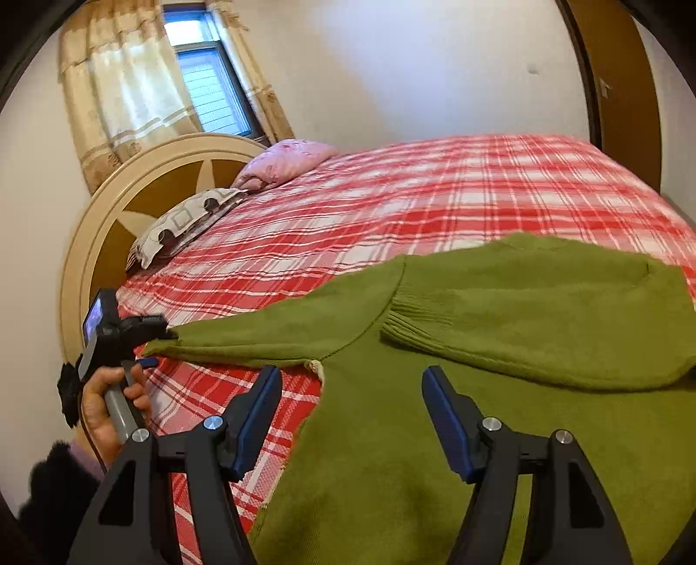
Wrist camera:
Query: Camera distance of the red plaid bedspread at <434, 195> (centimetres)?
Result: 50.0cm
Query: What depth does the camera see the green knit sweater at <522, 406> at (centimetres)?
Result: 16.0cm
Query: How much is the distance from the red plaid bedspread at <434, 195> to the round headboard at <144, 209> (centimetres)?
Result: 134.1cm
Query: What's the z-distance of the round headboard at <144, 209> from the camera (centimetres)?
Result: 99.8cm
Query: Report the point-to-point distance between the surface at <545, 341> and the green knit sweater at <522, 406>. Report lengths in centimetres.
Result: 5.9cm
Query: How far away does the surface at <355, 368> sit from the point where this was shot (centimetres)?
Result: 23.5cm
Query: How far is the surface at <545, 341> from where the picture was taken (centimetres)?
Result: 17.9cm
